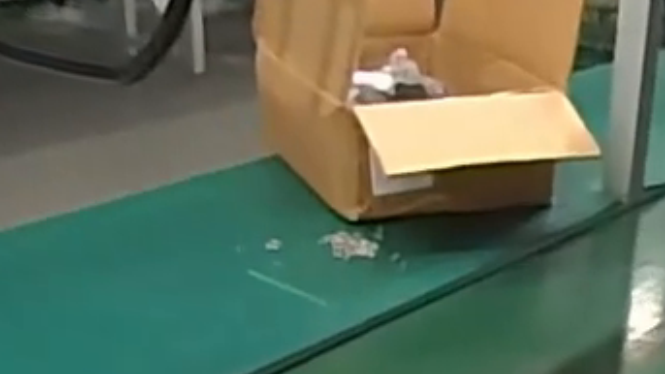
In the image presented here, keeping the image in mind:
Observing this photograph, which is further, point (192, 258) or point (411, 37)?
point (411, 37)

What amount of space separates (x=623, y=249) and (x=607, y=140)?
13.1 centimetres

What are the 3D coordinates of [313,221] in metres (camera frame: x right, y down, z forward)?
(-0.020, 0.037, 1.265)

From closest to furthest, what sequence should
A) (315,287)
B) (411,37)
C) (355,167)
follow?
(315,287) < (355,167) < (411,37)

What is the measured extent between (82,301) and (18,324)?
63 mm

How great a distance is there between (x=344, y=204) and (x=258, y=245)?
0.377 feet

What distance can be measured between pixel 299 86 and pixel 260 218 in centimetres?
16.3

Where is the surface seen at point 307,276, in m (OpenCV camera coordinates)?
(-0.024, 0.085, 1.143)

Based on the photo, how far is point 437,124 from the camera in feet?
4.09

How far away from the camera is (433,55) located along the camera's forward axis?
1615 mm

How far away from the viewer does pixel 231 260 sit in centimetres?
117.6

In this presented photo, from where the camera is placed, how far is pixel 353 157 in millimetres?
1254

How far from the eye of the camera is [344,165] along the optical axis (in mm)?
1261

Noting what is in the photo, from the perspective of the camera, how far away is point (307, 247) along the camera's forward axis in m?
1.20

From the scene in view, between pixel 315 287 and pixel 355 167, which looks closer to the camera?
pixel 315 287

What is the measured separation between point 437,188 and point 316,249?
0.514 ft

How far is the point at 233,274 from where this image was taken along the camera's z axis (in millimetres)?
1145

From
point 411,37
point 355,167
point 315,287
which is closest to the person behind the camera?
point 315,287

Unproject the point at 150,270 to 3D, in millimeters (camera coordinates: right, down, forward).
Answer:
(-172, 80, 1158)

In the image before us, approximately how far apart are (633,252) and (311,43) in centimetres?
44.3

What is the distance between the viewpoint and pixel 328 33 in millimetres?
1339

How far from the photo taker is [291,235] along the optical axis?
4.041 ft
